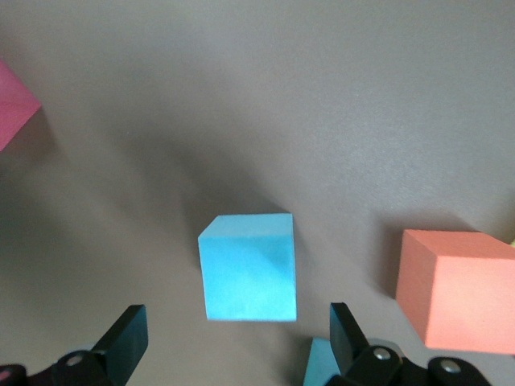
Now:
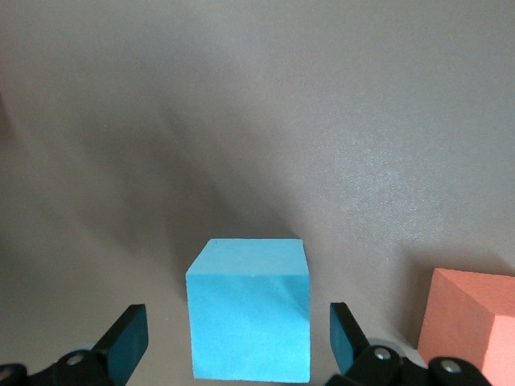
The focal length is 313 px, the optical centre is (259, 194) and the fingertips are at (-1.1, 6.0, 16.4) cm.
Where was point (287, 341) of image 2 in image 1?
[278, 288]
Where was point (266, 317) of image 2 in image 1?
[263, 271]
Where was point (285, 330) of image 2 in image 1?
[277, 281]
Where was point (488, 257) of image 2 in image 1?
[446, 216]
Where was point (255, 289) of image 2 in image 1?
[254, 250]
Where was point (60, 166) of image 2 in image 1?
[94, 167]
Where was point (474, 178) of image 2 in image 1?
[431, 152]
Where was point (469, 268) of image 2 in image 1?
[432, 227]
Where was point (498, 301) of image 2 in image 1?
[446, 248]
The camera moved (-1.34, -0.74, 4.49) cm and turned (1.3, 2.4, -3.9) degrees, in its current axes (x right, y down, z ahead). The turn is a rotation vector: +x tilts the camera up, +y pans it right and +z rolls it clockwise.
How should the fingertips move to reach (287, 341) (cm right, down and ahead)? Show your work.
Match in image 1: (278, 288)
Lens distortion: small
Without the rotation = (278, 288) rotated by (-1.3, -2.4, 3.9) degrees = (258, 296)
Shift in y = 296 - 341 = -45 px
Pixels from centre = 296 - 194 = 102 px
Depth = (focal length * move down - pixels from centre * move ahead) / shift = (313 * (-0.74) - 102 * 4.49) / (-45) = (-231.62 - 457.98) / (-45) = -689.6 / (-45) = 15.3 cm
Right of the camera = (x - centre x) * depth / focal length = (287 - 259) * 15.3 / 313 = 1.4 cm
Down from the camera = (y - centre y) * depth / focal length = (341 - 194) * 15.3 / 313 = 7.2 cm
Offset = (right, down, depth) - fingertips = (1.4, 7.2, 15.3) - (-1.1, 6.0, 16.4) = (2.5, 1.2, -1.1) cm
Would closing now pinch that exact spot? maybe
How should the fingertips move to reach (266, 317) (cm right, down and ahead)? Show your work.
Match in image 1: (263, 271)
Lens distortion: small
Without the rotation = (263, 271) rotated by (-1.3, -2.4, 3.9) degrees = (244, 278)
Shift in y = 278 - 317 = -39 px
Pixels from centre = 278 - 194 = 84 px
Depth = (focal length * move down - pixels from centre * move ahead) / shift = (313 * (-0.74) - 84 * 4.49) / (-39) = (-231.62 - 377.16) / (-39) = -608.78 / (-39) = 15.6 cm
Right of the camera = (x - centre x) * depth / focal length = (266 - 259) * 15.6 / 313 = 0.3 cm
Down from the camera = (y - centre y) * depth / focal length = (317 - 194) * 15.6 / 313 = 6.1 cm
Offset = (right, down, depth) - fingertips = (0.3, 6.1, 15.6) - (-1.1, 6.0, 16.4) = (1.4, 0.1, -0.8) cm
Would closing now pinch that exact spot? yes
